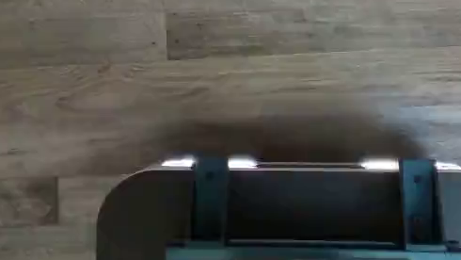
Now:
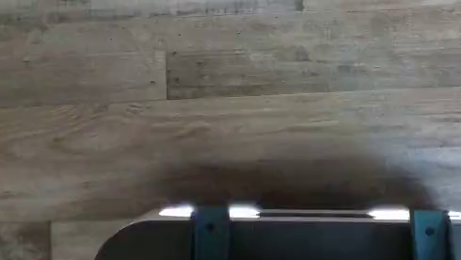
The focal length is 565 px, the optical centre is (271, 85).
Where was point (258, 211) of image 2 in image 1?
[256, 163]
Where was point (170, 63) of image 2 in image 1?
[170, 24]
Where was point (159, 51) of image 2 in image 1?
[159, 12]
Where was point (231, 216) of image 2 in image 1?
[230, 166]
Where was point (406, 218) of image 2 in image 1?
[395, 167]
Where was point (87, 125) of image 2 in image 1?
[91, 85]
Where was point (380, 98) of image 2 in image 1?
[376, 58]
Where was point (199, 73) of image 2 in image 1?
[199, 34]
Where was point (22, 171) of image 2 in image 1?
[28, 129]
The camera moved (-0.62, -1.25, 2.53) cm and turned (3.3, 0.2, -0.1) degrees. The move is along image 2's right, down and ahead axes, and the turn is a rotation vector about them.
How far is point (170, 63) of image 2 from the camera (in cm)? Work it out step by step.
In image 1: (170, 24)
Lens distortion: small
Corrected for the turn = (170, 24) rotated by (-3.3, -0.2, 0.1) degrees = (169, 57)
Shift in y = 57 - 63 = -6 px, too small to triangulate
Estimated depth: about 97.2 cm
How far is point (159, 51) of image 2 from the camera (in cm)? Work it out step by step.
In image 1: (159, 12)
Lens distortion: small
Corrected for the turn = (159, 12) rotated by (-3.3, -0.2, 0.1) degrees = (158, 45)
Shift in y = 45 - 51 = -6 px, too small to triangulate
Estimated depth: about 97.4 cm
